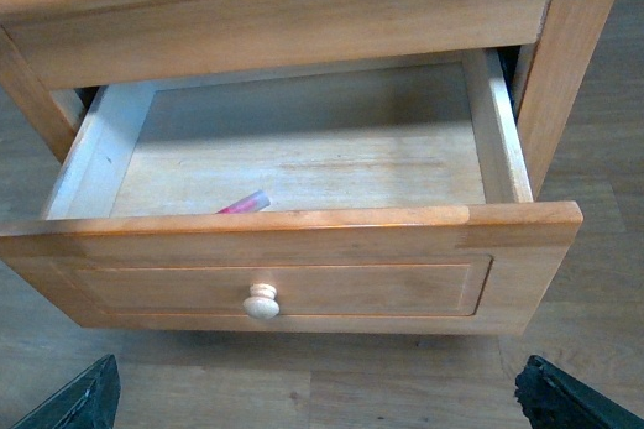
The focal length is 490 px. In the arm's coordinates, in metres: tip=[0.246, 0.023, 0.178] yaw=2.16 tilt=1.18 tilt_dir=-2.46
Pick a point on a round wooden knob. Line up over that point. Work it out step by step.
Round wooden knob: pixel (261, 304)
Going straight down, the gripper lands: below the picture
Offset right in the picture ≈ -0.056 m
Offset up in the picture ≈ 0.137 m
Picture right, in the arm's axes = (cos(yaw), sin(yaw)) = (cos(2.16), sin(2.16)) = (-0.556, 0.831)
Picture up, in the arm's axes = (-sin(yaw), cos(yaw)) = (-0.831, -0.556)
Move = offset right * picture right + offset up * picture up = -0.056 * (-0.556, 0.831) + 0.137 * (-0.831, -0.556) = (-0.083, -0.123) m
New position = tip + move = (0.246, 0.023) + (-0.083, -0.123) = (0.163, -0.100) m
Distance to move = sqrt((-0.083)^2 + (-0.123)^2) = 0.148 m
Lined up to begin with (within 0.02 m)? 0.148 >= 0.02, so no
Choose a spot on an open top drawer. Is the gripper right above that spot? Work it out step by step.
Open top drawer: pixel (98, 151)
Going straight down, the gripper lands: below the picture
Offset right in the picture ≈ -0.202 m
Offset up in the picture ≈ 0.294 m
Picture right, in the arm's axes = (cos(yaw), sin(yaw)) = (cos(2.16), sin(2.16)) = (-0.556, 0.831)
Picture up, in the arm's axes = (-sin(yaw), cos(yaw)) = (-0.831, -0.556)
Move = offset right * picture right + offset up * picture up = -0.202 * (-0.556, 0.831) + 0.294 * (-0.831, -0.556) = (-0.132, -0.331) m
New position = tip + move = (0.246, 0.023) + (-0.132, -0.331) = (0.114, -0.308) m
Distance to move = sqrt((-0.132)^2 + (-0.331)^2) = 0.356 m
Lined up (within 0.02 m)? 0.356 >= 0.02, so no
